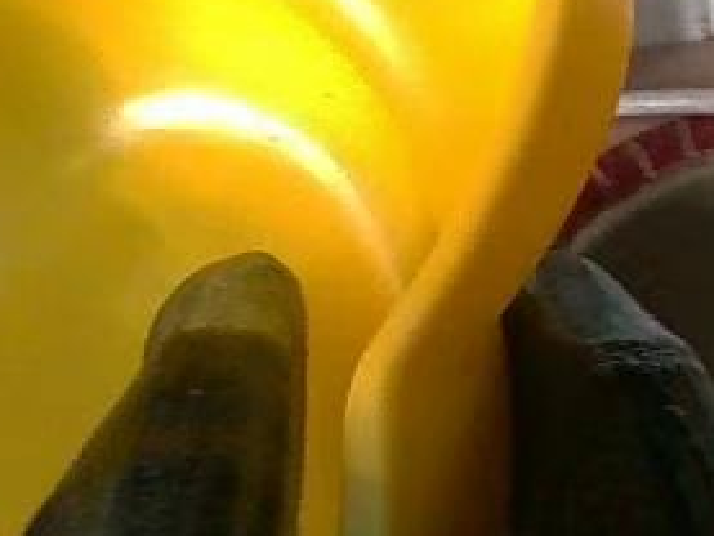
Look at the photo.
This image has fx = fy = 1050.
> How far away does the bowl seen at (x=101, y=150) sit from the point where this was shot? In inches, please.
The bowl seen at (x=101, y=150) sits about 5.8 in away.
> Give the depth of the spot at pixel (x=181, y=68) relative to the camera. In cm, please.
About 13.6 cm from the camera.
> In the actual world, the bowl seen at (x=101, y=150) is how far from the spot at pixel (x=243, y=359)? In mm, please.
Best guess: 78 mm.
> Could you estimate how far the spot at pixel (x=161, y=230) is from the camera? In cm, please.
Close to 14.4 cm.
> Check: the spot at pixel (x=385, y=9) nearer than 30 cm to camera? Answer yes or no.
Yes.
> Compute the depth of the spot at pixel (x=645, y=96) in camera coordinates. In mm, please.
About 430 mm from the camera.
